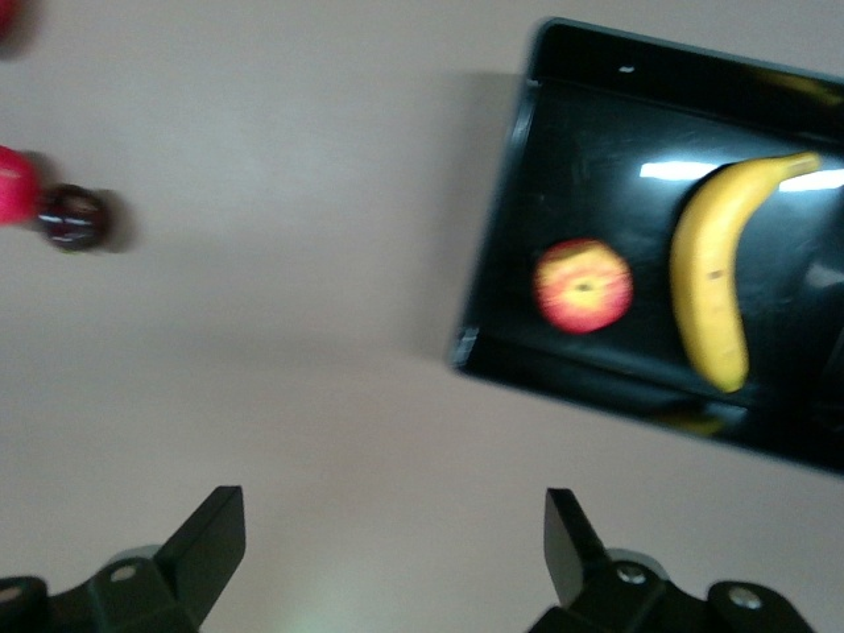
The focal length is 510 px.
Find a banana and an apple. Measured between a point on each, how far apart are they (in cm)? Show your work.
Banana: at (716, 214), depth ≈ 38.2 cm
Apple: at (582, 277), depth ≈ 37.8 cm
Offset in the image plane ≈ 11.4 cm
Depth offset = 38.2 - 37.8 = 0.4 cm
Straight-line distance = √(offset in the image plane² + depth offset²) = √(11.4² + 0.4²) = 11.4 cm
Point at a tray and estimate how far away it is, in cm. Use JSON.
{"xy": [625, 115], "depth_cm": 41.1}
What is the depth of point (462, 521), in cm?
51.5
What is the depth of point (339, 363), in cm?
49.5
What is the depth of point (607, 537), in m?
0.497
